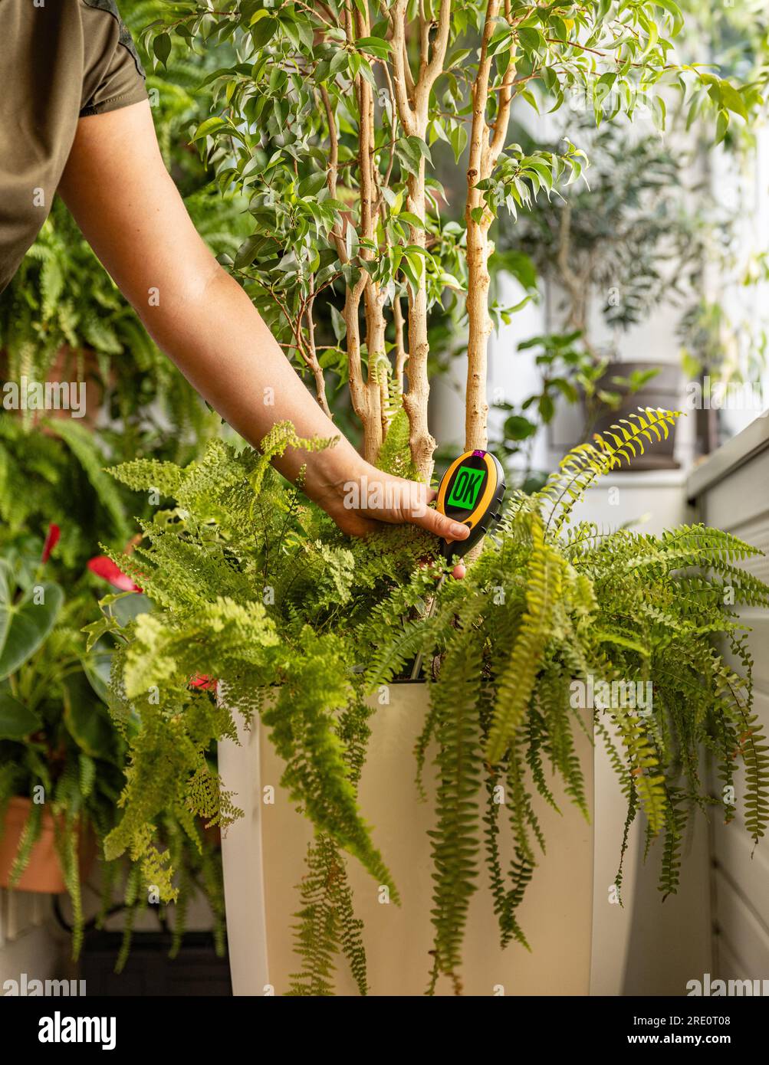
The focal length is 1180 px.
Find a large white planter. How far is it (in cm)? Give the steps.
Location: (411, 869)
Edges: (226, 837), (590, 923)
Span in the image = sqrt((590 - 226)^2 + (923 - 837)^2) = 374 px
True span: about 33.1 cm
Depth = focal length * true span / span in the image = 1180 * 33.1 / 374 = 104.4 cm
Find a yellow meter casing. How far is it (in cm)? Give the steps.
Location: (471, 497)
Edges: (458, 557), (481, 450)
Span in the image = sqrt((481 - 458)^2 + (557 - 450)^2) = 109 px
True span: about 10.6 cm
Depth = focal length * true span / span in the image = 1180 * 10.6 / 109 = 114.8 cm
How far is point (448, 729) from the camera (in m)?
0.969
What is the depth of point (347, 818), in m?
0.907
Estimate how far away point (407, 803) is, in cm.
104.5
